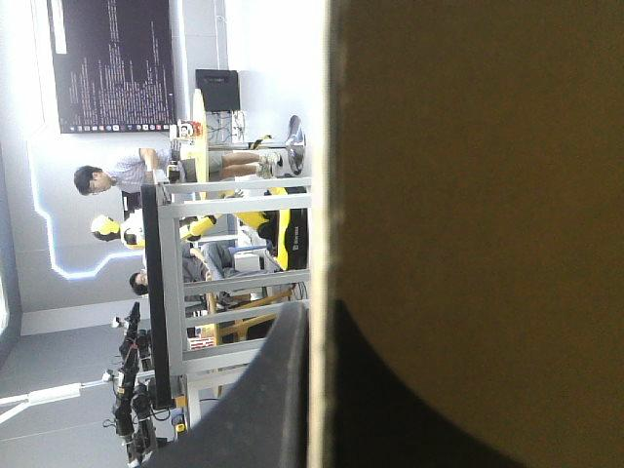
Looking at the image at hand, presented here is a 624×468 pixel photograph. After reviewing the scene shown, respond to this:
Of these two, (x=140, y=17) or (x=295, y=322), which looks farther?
(x=140, y=17)

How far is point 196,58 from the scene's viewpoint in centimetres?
533.8

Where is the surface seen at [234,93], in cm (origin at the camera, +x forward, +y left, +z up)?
(518.1, 79.1, 126.0)

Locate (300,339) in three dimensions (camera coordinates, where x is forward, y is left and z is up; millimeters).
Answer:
(96, 1, -26)

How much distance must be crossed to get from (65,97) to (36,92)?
27.1 centimetres

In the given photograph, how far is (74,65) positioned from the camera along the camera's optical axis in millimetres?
5077

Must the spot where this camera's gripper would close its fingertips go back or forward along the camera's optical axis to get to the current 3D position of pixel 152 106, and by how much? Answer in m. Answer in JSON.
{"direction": "forward", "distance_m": 5.247}

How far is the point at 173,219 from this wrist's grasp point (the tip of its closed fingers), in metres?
1.655

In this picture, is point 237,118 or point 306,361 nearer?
point 306,361

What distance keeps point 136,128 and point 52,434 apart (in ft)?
10.156

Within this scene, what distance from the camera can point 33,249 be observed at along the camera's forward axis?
5412 mm

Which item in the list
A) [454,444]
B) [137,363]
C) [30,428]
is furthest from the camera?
[30,428]

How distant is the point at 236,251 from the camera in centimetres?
470.3

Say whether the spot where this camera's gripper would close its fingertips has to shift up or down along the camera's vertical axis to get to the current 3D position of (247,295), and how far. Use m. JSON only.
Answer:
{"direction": "down", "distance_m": 0.756}

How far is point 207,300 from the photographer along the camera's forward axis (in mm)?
3937

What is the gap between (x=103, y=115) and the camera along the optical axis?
5.267 metres

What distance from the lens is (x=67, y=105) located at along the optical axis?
5157 mm

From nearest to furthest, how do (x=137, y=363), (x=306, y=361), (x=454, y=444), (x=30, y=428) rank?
1. (x=454, y=444)
2. (x=306, y=361)
3. (x=137, y=363)
4. (x=30, y=428)

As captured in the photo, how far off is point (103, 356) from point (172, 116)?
2.669 metres

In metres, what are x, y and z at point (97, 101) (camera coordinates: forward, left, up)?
(5.221, 2.258, 1.167)

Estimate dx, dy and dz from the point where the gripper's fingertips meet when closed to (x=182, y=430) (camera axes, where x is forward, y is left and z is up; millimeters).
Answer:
(2107, 576, -978)

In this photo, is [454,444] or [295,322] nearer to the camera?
[454,444]

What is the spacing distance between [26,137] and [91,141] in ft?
2.032

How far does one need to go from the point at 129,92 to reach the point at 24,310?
9.110ft

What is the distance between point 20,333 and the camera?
17.852 feet

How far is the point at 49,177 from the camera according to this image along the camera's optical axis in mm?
5258

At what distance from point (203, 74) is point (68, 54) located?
54.22 inches
